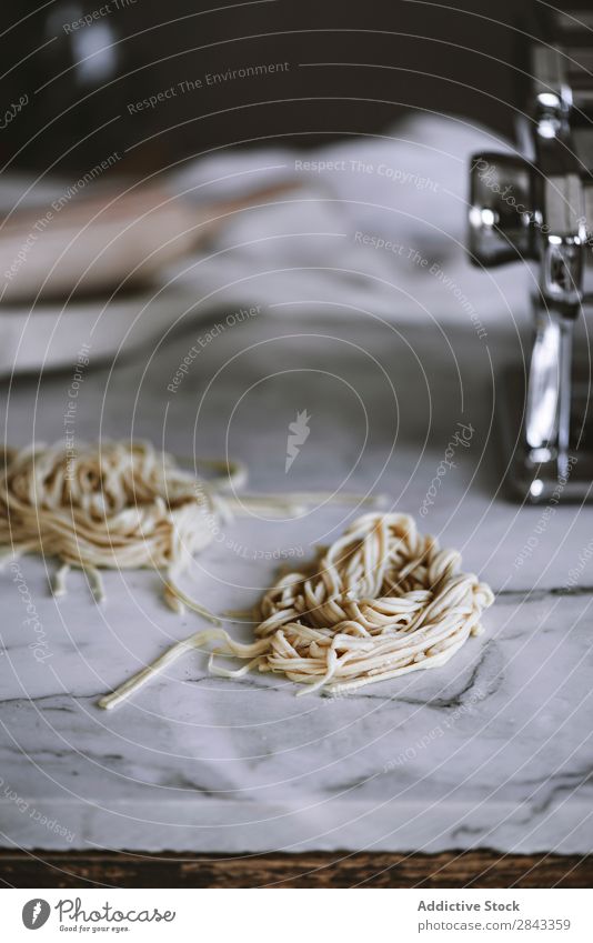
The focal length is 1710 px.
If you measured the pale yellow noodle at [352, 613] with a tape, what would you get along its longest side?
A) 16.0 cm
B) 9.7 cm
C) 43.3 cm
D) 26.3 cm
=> A
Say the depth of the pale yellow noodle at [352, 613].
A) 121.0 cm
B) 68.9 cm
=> B
